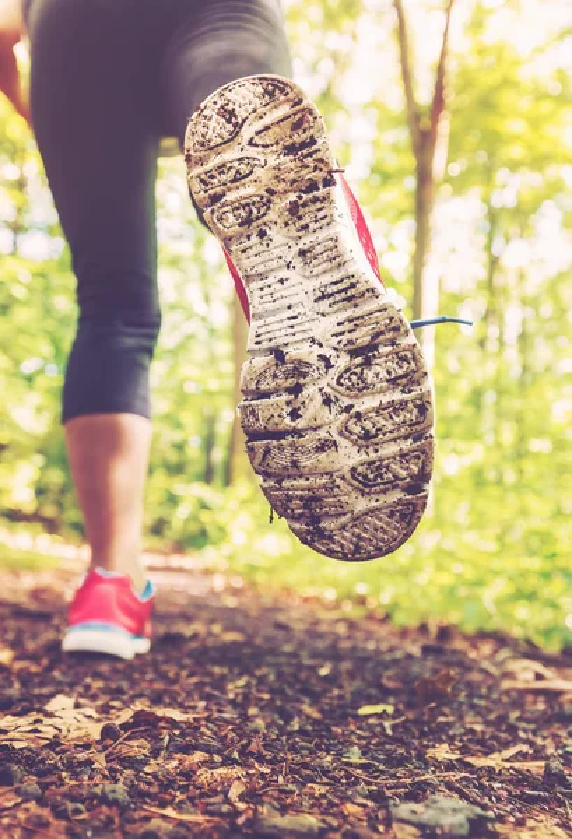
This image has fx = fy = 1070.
Operator: Set the gripper width for the pink running shoe located at <315, 323>: how wide is it?
a) 5.2 cm b) 8.7 cm c) 3.1 cm
Robot: b)
Operator: what length is the small rock located at <445, 817>
a) 4.8 cm b) 3.1 cm c) 2.0 cm
Robot: a)
Operator: how long the pink running shoe located at <315, 323> in real life
a) 28.7 cm b) 54.1 cm c) 15.2 cm d) 102.0 cm
Robot: a)
Operator: distance camera the small rock located at <445, 817>
a) 50.9 cm b) 100.1 cm c) 196.7 cm
Robot: a)
